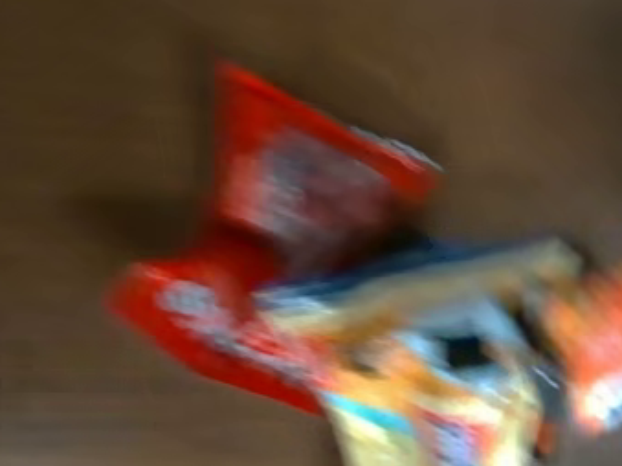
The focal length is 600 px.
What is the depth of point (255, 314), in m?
0.290
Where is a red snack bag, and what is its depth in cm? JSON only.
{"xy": [320, 184], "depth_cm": 29.7}
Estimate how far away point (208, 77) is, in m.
0.322
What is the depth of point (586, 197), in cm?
32.4
